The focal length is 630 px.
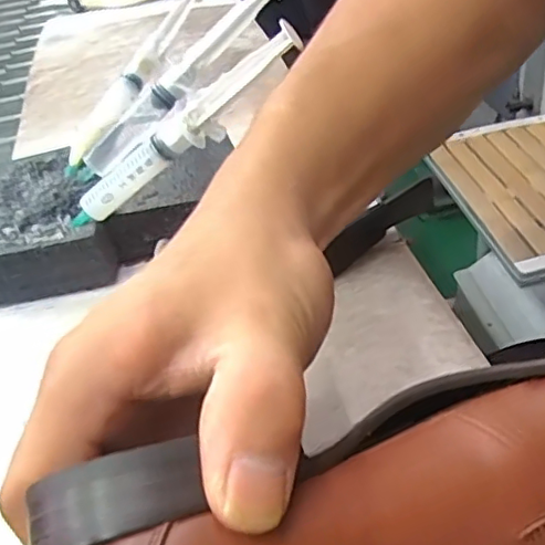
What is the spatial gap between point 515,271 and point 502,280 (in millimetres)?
384

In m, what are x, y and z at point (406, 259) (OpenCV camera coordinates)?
(0.077, -0.008, 0.358)

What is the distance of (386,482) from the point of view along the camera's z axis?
0.544ft

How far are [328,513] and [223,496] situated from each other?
3.0 centimetres

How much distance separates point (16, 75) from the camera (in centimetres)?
90.2

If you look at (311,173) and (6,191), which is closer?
(311,173)

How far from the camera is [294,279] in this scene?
7.78 inches

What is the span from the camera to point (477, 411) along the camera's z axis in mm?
180

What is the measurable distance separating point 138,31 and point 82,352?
65.9 centimetres

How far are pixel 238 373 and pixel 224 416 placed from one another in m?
0.01

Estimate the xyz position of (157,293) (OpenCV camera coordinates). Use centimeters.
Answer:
(-3.4, 0.6, 19.1)

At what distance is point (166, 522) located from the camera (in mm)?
154

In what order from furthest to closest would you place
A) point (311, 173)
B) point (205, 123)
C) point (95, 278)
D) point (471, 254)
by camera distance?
1. point (471, 254)
2. point (95, 278)
3. point (205, 123)
4. point (311, 173)

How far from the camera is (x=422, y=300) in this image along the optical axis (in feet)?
1.07

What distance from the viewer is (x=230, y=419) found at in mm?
153

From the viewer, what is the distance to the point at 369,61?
26.7 cm

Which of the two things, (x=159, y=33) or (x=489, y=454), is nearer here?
(x=489, y=454)

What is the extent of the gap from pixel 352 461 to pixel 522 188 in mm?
811

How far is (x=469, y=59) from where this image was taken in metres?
0.29

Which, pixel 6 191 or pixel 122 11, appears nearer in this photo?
pixel 6 191

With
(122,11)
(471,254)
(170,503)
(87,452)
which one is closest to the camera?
(170,503)

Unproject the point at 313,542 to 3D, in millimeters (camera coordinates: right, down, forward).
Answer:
(10, 66, 152)

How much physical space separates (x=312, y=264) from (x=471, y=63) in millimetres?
155
